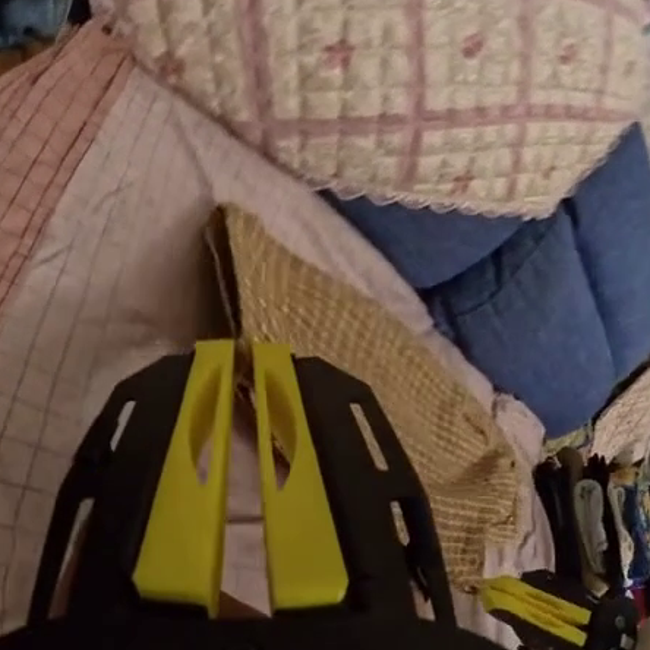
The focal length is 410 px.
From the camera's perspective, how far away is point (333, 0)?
445 mm

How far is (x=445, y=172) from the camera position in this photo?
67.4 centimetres

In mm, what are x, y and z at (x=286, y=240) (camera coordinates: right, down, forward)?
(-53, -119, 579)

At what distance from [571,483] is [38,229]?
1775 mm

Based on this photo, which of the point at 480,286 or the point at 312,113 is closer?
the point at 312,113

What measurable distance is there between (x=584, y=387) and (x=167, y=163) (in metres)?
1.67

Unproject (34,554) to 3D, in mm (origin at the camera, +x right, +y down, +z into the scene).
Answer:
(-173, 141, 186)

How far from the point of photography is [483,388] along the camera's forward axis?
3.961 feet

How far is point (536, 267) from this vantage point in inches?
39.40

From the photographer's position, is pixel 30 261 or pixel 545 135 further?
pixel 545 135

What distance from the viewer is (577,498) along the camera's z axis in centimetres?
133.7

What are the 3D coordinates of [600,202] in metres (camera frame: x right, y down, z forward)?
(0.746, -0.325, 0.968)

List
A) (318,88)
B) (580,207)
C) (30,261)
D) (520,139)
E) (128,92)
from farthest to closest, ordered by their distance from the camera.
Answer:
(580,207), (520,139), (318,88), (128,92), (30,261)

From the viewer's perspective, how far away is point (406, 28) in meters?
0.49

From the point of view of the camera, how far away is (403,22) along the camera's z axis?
1.594 ft

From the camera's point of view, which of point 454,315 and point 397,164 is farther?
point 454,315

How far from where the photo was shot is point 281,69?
500mm

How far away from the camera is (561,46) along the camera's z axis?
580 millimetres

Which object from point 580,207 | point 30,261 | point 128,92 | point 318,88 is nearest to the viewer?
point 30,261

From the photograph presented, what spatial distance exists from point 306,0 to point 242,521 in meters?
0.60

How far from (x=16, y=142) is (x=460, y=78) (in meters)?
0.60

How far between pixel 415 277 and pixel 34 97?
81.5cm

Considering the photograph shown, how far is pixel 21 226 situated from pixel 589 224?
48.52 inches
